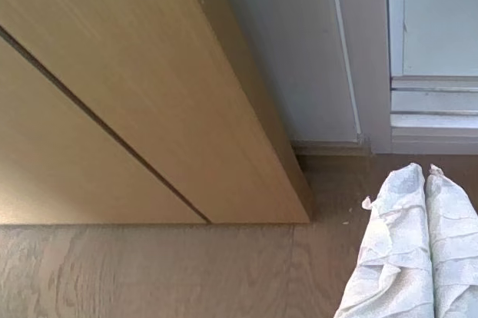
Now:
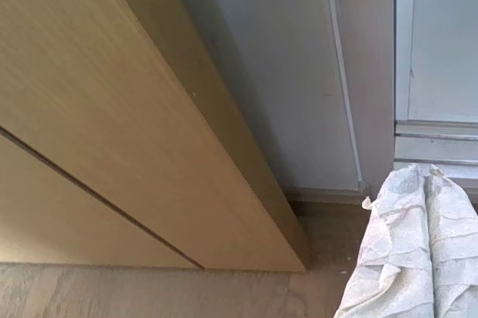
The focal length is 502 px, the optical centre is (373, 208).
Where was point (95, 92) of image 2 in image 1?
[112, 6]
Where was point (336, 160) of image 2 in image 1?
[335, 108]
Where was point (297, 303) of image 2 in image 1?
[301, 253]
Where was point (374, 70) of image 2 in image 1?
[368, 6]
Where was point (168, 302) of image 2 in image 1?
[178, 256]
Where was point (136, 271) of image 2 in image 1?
[146, 229]
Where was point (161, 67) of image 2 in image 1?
out of view
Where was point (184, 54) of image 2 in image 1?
out of view
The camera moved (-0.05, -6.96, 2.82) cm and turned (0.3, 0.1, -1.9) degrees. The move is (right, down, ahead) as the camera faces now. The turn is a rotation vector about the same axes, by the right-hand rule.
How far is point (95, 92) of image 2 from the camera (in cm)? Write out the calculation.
Same point in image 1: (112, 6)
Lens distortion: small
Without the rotation = (112, 6) rotated by (-0.3, -0.1, 1.9) degrees = (118, 0)
Parallax in y = 0 − 92 = -92 px
Pixels from centre = 0 − 208 = -208 px
Depth = (focal length × move down − pixels from centre × move ahead) / parallax = (502 × (-6.96) − (-208) × 2.82) / (-92) = (-3493.92 − (-586.56)) / (-92) = -2907.36 / (-92) = 31.6 cm
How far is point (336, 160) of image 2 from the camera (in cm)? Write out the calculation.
Same point in image 1: (335, 108)
Lens distortion: small
Without the rotation = (335, 108) rotated by (-0.3, -0.1, 1.9) degrees = (337, 109)
Parallax in y = 109 − 160 = -51 px
Pixels from centre = 109 − 208 = -99 px
Depth = (focal length × move down − pixels from centre × move ahead) / parallax = (502 × (-6.96) − (-99) × 2.82) / (-51) = (-3493.92 − (-279.18)) / (-51) = -3214.74 / (-51) = 63.0 cm
